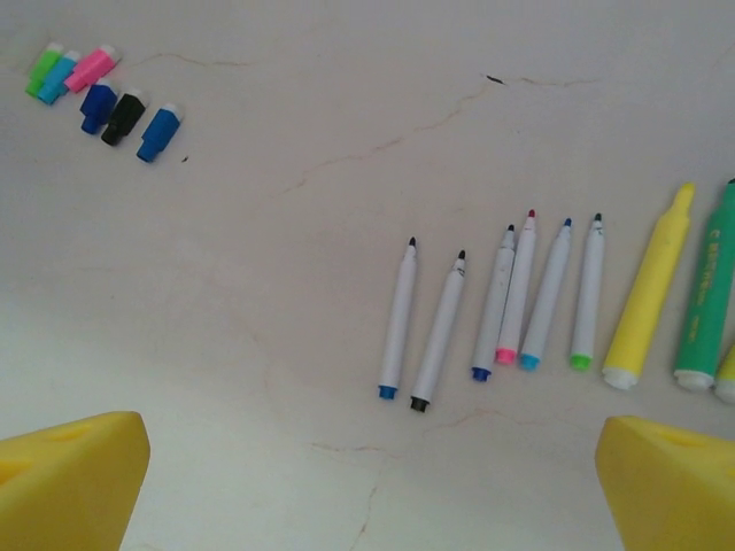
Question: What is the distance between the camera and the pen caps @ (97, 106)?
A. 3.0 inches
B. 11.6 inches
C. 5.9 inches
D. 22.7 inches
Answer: B.

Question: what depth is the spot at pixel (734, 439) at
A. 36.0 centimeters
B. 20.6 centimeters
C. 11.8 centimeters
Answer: B.

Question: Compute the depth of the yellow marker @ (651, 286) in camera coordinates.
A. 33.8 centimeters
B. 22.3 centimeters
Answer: B.

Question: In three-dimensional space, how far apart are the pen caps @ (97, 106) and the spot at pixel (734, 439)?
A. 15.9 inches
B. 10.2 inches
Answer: A.

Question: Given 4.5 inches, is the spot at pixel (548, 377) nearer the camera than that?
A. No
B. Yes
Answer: A.

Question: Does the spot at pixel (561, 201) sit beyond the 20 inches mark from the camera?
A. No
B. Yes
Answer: A.

